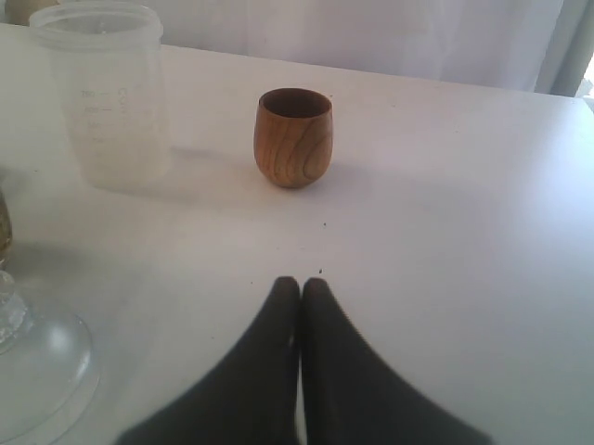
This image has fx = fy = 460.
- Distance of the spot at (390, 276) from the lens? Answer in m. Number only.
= 0.353
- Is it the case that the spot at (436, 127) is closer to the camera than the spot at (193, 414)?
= no
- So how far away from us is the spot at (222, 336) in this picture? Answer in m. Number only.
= 0.301
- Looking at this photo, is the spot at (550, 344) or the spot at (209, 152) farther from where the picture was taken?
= spot at (209, 152)
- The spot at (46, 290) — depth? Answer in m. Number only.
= 0.325
